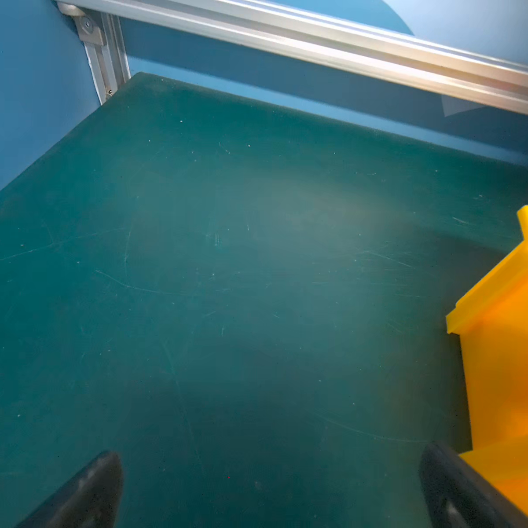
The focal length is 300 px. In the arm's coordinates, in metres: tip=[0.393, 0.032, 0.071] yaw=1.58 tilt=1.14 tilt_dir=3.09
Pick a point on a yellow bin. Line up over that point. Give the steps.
Yellow bin: at (526, 365)
Where the gripper would land: (246, 482)
Gap right in the picture ≈ 0.127 m
Gap up in the picture ≈ 0.040 m
Picture right, in the arm's axes = (cos(yaw), sin(yaw)) = (cos(1.58), sin(1.58)) = (-0.009, 1.000)
Picture up, in the arm's axes = (-sin(yaw), cos(yaw)) = (-1.000, -0.009)
Move = gap right × picture right + gap up × picture up = 0.127 × (-0.009, 1.000) + 0.040 × (-1.000, -0.009) = (-0.041, 0.127) m
Goal = tip + move = (0.393, 0.032) + (-0.041, 0.127) = (0.352, 0.159) m
Distance to move = √((-0.041)² + 0.127²) = 0.133 m
Already lined up (within 0.02 m)? 0.133 ≥ 0.02, so no
